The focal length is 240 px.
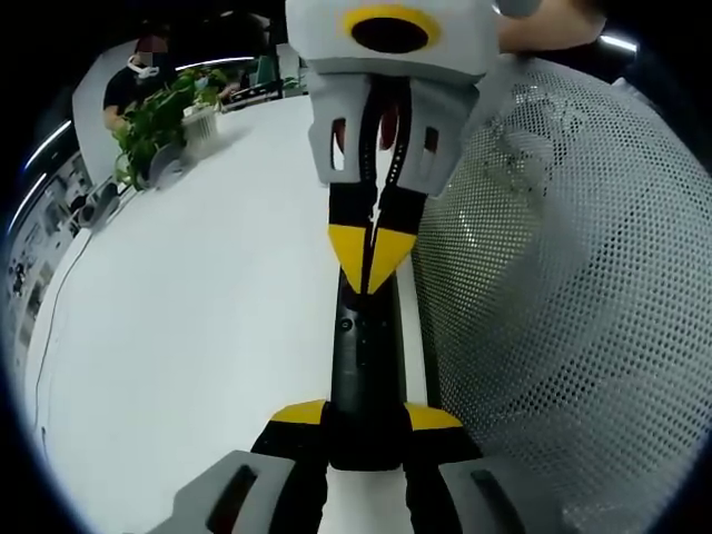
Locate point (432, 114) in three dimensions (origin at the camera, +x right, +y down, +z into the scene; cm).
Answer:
(2.9, -8.0, 8.5)

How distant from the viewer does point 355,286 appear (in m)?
0.146

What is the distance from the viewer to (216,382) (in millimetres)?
126

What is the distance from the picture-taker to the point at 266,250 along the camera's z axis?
0.652 ft

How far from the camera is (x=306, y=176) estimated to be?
28.5 centimetres

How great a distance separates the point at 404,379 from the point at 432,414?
0.045 metres

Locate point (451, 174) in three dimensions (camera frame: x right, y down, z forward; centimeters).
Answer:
(4.0, -5.5, 10.1)

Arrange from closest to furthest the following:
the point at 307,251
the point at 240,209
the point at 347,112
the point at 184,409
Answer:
the point at 347,112
the point at 184,409
the point at 307,251
the point at 240,209

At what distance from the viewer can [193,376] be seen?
4.97 inches

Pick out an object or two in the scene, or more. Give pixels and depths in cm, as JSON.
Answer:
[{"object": "slim black remote", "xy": [359, 373], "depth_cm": 12.2}]

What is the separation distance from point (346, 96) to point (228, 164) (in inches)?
15.38

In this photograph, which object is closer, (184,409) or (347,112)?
(347,112)

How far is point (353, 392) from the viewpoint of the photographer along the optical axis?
116 millimetres

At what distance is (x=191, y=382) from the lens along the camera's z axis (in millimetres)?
123

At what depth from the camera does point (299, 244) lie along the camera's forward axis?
20.4 cm

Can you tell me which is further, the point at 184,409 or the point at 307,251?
the point at 307,251

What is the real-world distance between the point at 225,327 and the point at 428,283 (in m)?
0.163

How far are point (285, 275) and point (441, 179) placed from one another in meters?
0.137
